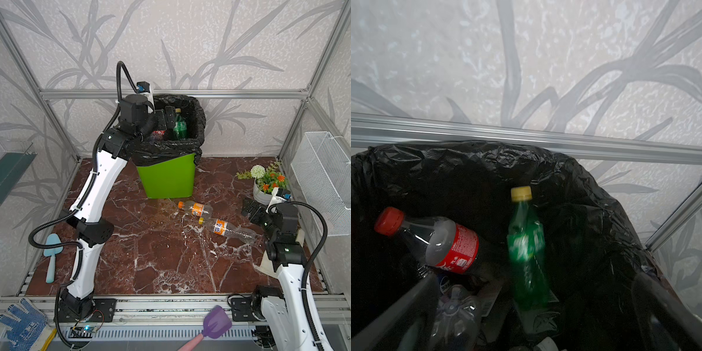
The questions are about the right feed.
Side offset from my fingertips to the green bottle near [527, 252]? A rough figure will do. 1 cm to the left.
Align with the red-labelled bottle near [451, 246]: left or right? Left.
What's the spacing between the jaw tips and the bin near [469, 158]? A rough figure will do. Approx. 20 cm.
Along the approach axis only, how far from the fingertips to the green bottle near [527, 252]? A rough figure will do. Approx. 15 cm.
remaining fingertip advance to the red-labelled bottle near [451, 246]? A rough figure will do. Approx. 14 cm.
